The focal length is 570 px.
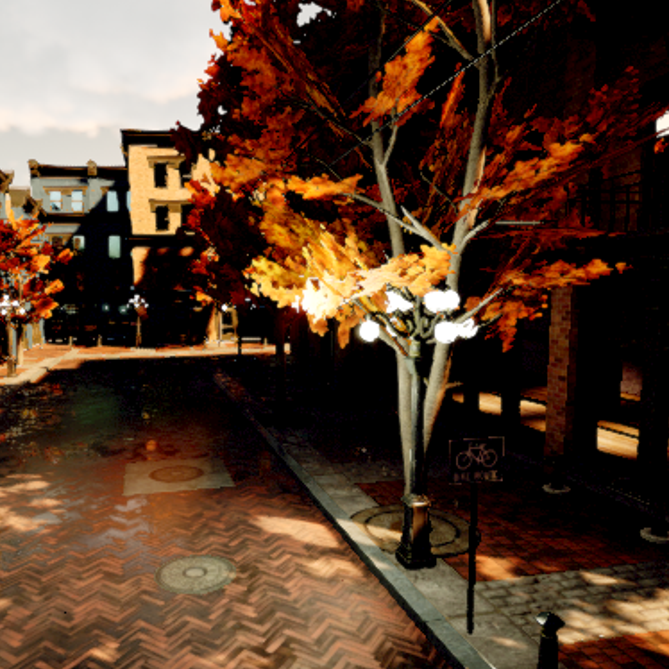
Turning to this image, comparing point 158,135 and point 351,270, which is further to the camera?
point 158,135

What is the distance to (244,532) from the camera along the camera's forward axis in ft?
27.6

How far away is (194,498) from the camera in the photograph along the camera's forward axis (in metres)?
9.77

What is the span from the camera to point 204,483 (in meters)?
10.5

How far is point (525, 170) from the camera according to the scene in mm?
5453

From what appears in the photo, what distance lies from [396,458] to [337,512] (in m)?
3.44

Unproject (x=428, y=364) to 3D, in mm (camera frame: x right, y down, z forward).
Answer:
(1076, 375, 7078)

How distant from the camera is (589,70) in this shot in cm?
1045

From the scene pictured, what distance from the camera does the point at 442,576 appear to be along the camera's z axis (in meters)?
6.99

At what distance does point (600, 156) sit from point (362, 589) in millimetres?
6066

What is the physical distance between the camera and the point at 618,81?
7800 mm

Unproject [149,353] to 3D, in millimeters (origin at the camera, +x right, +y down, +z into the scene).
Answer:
(-11710, 1216, 34647)

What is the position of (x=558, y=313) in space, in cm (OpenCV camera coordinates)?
(393, -32, 1102)

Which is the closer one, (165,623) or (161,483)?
(165,623)

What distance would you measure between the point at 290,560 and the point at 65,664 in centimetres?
317

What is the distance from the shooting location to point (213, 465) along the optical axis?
11.7m

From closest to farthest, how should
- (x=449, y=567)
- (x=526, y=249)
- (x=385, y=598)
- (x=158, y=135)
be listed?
(x=385, y=598) < (x=449, y=567) < (x=526, y=249) < (x=158, y=135)

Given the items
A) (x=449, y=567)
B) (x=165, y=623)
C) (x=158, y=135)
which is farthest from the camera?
(x=158, y=135)

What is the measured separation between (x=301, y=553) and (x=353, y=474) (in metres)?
3.25

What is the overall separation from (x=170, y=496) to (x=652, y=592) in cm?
712

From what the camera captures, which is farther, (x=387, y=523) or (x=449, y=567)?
(x=387, y=523)

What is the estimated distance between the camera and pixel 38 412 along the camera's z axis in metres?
17.1

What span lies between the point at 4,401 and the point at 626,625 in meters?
19.1
